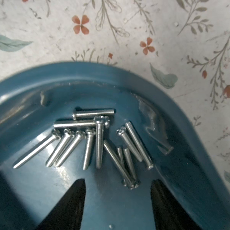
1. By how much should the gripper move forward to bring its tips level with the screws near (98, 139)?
About 0.022 meters.
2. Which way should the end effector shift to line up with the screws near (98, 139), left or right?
Left.
